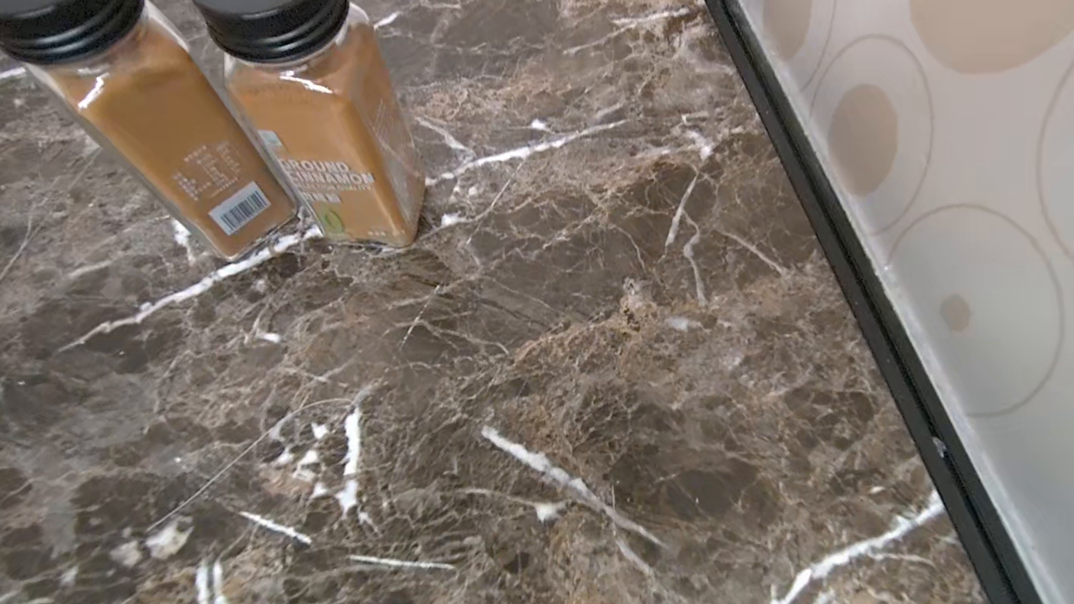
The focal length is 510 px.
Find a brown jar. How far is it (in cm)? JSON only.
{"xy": [306, 76], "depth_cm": 16.4}
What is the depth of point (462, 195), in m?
0.26
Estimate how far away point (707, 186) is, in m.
0.26
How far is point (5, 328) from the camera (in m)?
0.22
